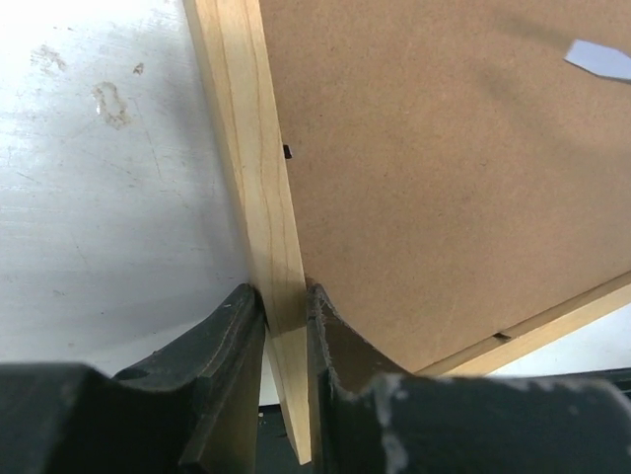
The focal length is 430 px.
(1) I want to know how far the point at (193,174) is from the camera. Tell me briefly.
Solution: About 12.4 cm from the camera.
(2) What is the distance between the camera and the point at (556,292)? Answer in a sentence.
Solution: It's roughly 22.8 cm from the lens.
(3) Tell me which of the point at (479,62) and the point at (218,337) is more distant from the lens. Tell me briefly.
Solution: the point at (479,62)
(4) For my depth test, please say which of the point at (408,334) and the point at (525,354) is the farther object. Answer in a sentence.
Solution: The point at (525,354) is deeper.
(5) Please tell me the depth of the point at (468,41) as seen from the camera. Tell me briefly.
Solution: Maybe 14.0 cm.
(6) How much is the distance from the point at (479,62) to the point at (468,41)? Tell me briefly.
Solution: roughly 0.9 cm
